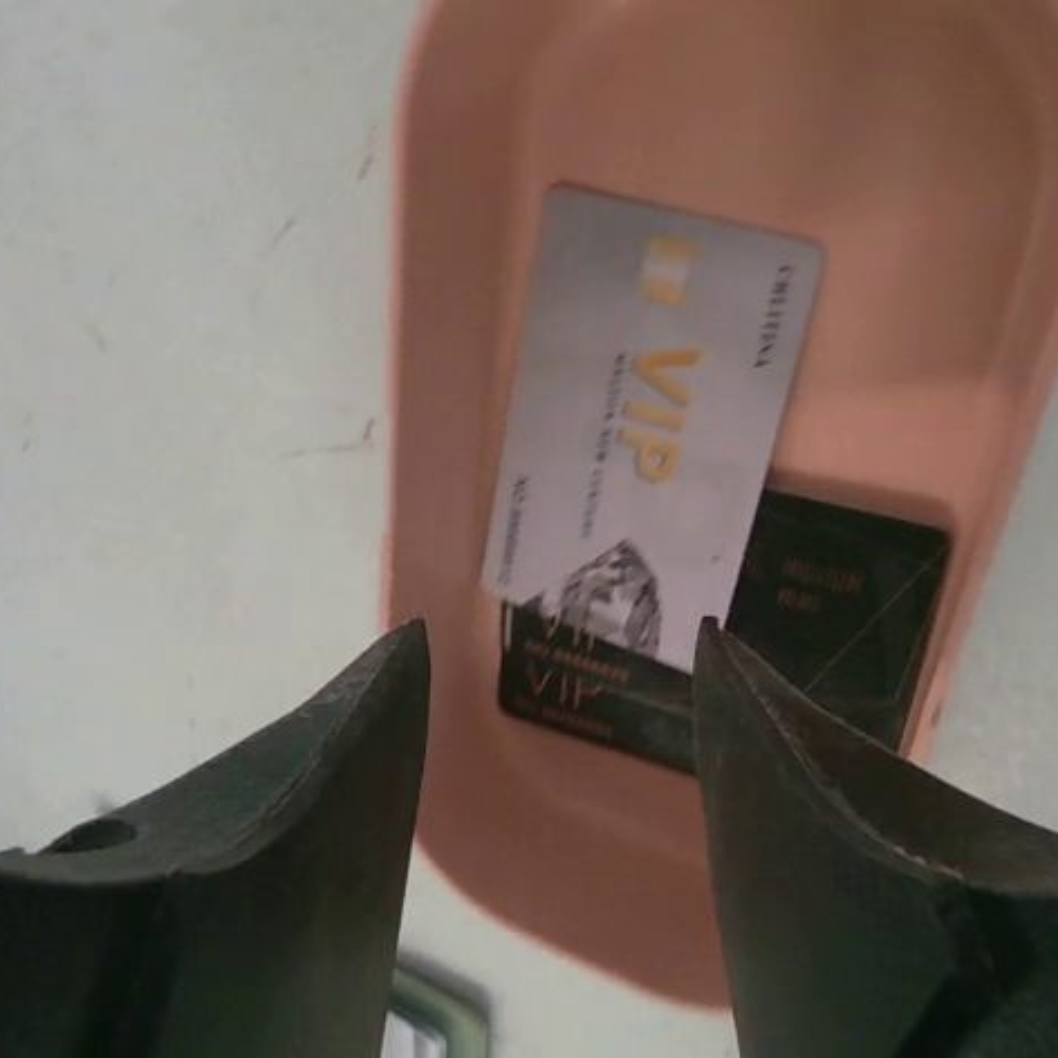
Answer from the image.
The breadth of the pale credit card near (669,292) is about 5.4 centimeters.
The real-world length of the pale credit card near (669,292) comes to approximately 8.5 centimeters.
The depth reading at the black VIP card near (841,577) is 17.9 centimeters.
